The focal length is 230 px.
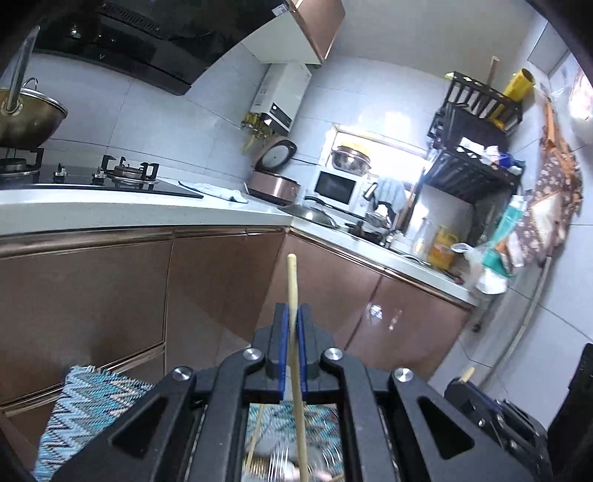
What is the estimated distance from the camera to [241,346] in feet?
3.47

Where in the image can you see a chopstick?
[292, 289]

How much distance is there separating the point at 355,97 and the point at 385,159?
0.52 m

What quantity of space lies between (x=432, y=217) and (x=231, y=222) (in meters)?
1.22

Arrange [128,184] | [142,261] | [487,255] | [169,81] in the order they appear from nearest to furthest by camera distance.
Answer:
[142,261], [128,184], [487,255], [169,81]

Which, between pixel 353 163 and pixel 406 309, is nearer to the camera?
pixel 406 309

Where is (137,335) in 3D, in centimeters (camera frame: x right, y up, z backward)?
(-37.8, -20.8, -42.6)

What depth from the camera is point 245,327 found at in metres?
1.01

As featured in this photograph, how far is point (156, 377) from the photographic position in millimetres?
517

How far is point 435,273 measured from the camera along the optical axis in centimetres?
83.3

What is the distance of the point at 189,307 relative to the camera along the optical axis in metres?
0.59

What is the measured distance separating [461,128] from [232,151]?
1.26 metres

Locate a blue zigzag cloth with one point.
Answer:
[78,400]

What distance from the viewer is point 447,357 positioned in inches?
29.66

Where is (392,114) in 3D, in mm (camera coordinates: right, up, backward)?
(686, 943, -1270)

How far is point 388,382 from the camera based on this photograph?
0.07 metres

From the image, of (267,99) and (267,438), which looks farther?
(267,99)

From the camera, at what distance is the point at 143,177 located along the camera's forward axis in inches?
20.09

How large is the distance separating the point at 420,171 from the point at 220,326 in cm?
149.7
